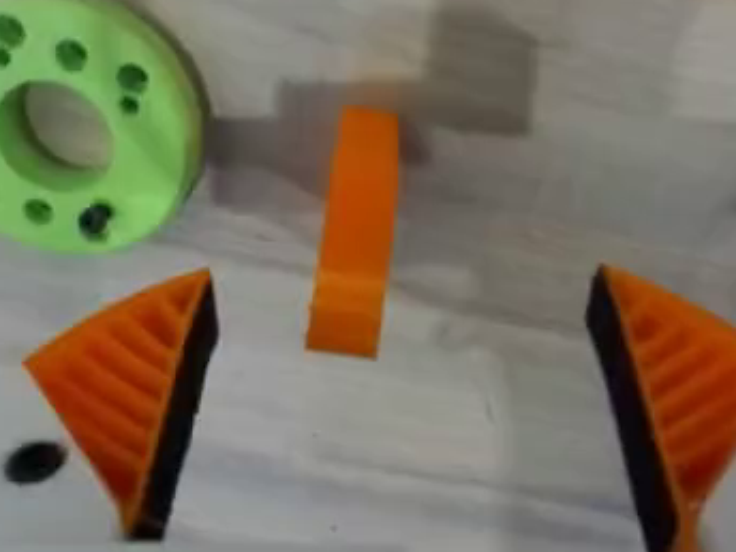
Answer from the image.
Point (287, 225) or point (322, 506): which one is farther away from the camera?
Point (322, 506)
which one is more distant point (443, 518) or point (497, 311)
Point (443, 518)
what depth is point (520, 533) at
~37.1 centimetres
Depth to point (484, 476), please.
~35.2 centimetres
